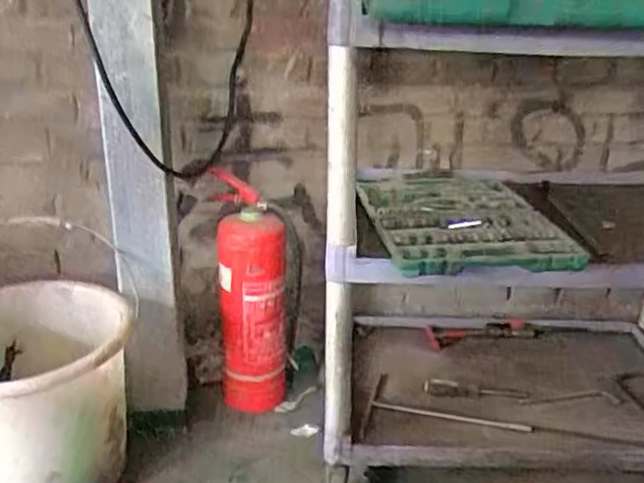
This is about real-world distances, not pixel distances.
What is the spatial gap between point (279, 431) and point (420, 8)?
860 mm

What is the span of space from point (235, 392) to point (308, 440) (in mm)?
173

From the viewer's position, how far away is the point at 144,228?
110.1cm

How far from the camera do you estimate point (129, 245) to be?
3.680ft

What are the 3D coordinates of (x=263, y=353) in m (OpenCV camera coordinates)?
(-0.113, 0.215, 1.274)

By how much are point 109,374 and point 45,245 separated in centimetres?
36.3

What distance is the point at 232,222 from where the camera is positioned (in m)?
1.16

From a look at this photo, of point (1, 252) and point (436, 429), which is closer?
point (436, 429)

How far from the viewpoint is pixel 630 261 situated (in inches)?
36.41

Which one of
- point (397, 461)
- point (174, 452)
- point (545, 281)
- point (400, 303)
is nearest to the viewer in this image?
point (545, 281)

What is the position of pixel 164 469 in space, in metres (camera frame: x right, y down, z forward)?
(-0.274, 0.397, 1.157)

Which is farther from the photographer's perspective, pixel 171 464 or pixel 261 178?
pixel 261 178

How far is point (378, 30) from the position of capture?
2.623ft

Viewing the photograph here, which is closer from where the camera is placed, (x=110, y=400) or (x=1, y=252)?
(x=110, y=400)

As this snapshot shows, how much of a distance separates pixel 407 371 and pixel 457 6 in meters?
0.72

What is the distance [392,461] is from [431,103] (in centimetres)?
64.6

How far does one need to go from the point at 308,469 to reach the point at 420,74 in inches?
28.93

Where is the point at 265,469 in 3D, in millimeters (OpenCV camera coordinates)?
(-98, 401, 1165)

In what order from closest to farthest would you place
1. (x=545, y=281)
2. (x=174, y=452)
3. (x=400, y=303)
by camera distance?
(x=545, y=281)
(x=174, y=452)
(x=400, y=303)

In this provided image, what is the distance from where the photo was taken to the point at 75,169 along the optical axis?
48.44 inches

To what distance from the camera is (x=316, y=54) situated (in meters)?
1.14

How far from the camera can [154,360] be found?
120.6 cm

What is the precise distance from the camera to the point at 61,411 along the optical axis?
935mm
